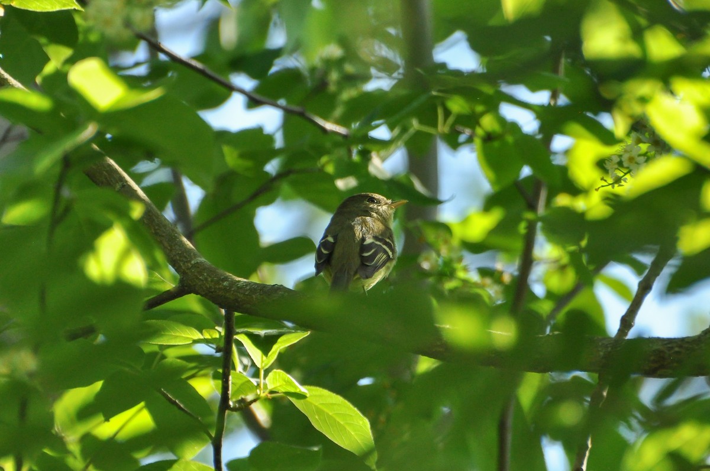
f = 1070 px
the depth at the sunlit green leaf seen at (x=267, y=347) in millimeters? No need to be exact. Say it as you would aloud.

One thousand thirty-six millimetres

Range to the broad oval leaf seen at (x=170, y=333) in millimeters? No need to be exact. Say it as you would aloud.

Nine hundred thirty millimetres

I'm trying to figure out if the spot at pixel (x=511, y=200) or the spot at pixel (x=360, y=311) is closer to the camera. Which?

The spot at pixel (x=360, y=311)

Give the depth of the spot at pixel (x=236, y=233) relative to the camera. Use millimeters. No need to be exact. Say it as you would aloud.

One thousand three hundred fifteen millimetres

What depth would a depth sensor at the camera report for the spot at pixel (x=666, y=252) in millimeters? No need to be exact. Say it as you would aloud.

Six hundred thirty-nine millimetres

